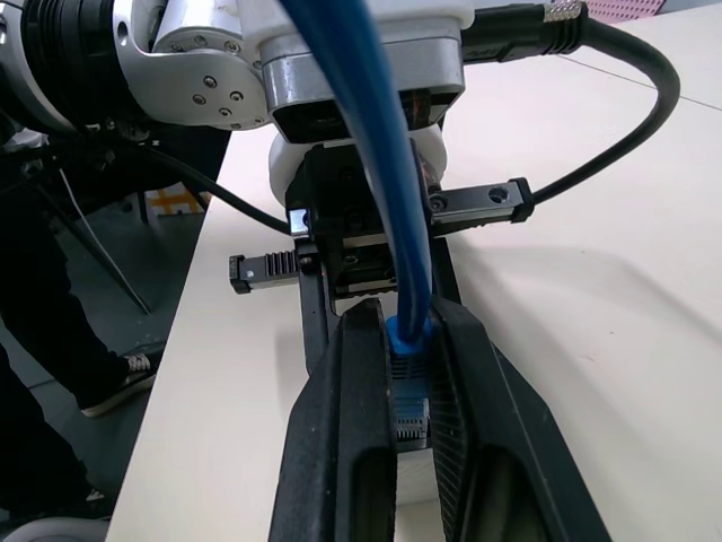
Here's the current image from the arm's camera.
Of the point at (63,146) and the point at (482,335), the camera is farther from the point at (63,146).
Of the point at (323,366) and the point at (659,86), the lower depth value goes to the point at (323,366).
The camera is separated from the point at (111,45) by 164 mm.
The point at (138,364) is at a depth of 1080 mm.
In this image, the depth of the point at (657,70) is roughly 106 mm.
